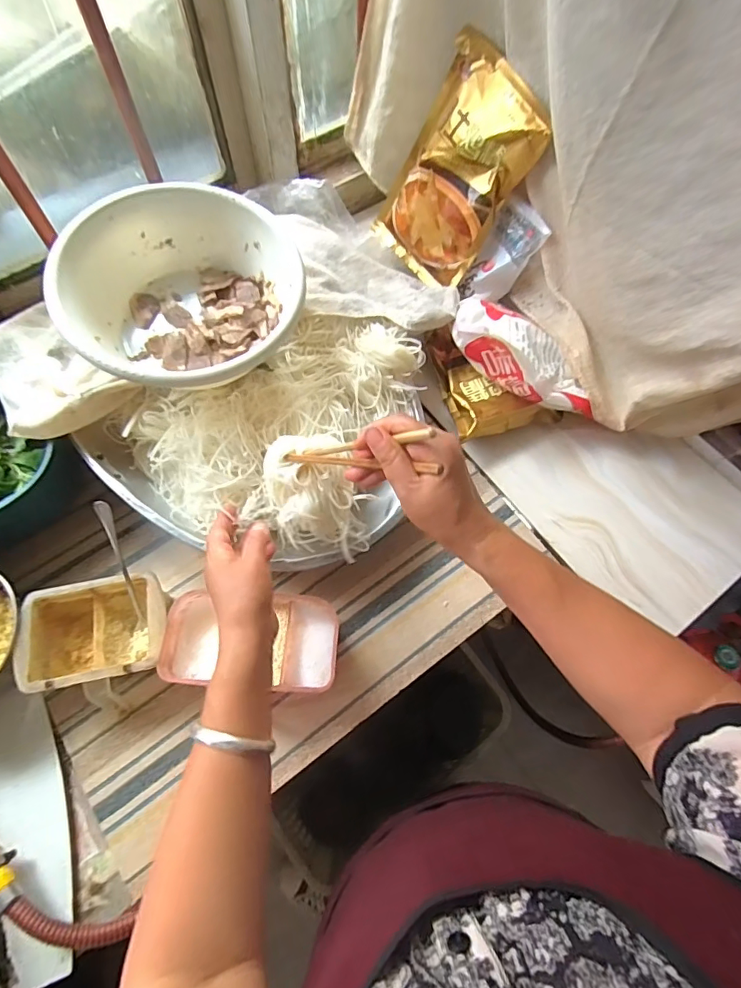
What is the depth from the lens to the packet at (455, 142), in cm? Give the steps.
Edge pixels: (511, 67), (419, 279)
True span across the line of sight ≈ 32.0 cm
Span in pixels = √((511 - 419)² + (279 - 67)²) = 231 px
Focal length ≈ 490 px
Depth = focal length · true span / span in pixels = 490 · 32.0 / 231 = 67.9 cm
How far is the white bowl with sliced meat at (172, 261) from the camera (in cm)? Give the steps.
Edge pixels: (43, 286), (305, 286)
True span across the line of sight ≈ 29.5 cm
Span in pixels = 305 - 43 = 262 px
Depth = focal length · true span / span in pixels = 490 · 29.5 / 262 = 55.2 cm
